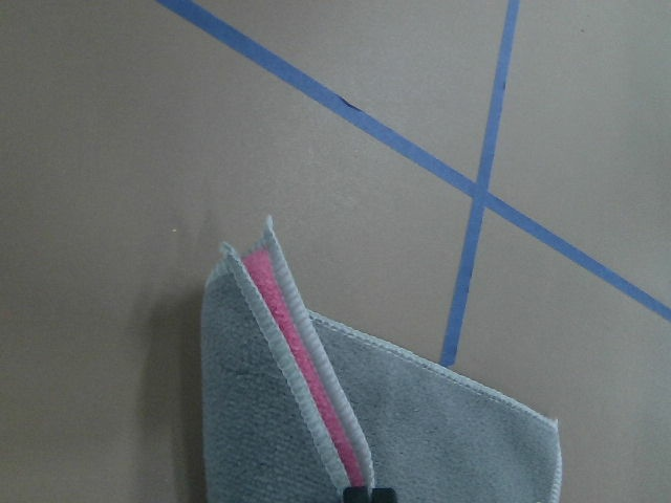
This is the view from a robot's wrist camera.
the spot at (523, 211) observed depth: 306 millimetres.
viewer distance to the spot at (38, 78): 181 millimetres.
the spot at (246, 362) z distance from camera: 184 millimetres.
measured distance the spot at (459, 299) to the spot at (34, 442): 201 millimetres.
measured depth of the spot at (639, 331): 346 millimetres.
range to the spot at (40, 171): 176 millimetres.
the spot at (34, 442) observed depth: 161 millimetres.
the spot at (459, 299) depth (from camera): 265 millimetres.
